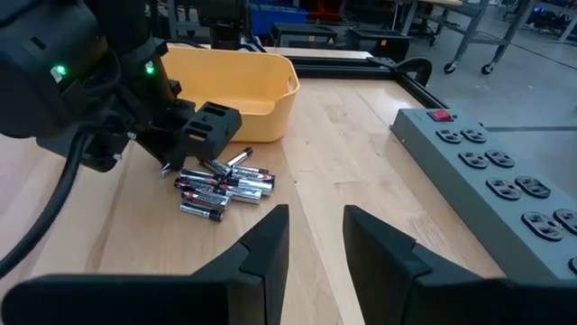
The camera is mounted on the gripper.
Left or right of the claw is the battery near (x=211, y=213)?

Left, as far as I can tell.

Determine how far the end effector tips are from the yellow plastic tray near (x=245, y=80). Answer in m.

Close to 0.392 m.

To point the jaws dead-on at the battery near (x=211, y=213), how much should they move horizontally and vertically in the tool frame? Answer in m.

Go 0.088 m to the left and 0.089 m down.

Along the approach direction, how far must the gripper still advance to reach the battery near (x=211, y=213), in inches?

6.1 in from the fingertips.

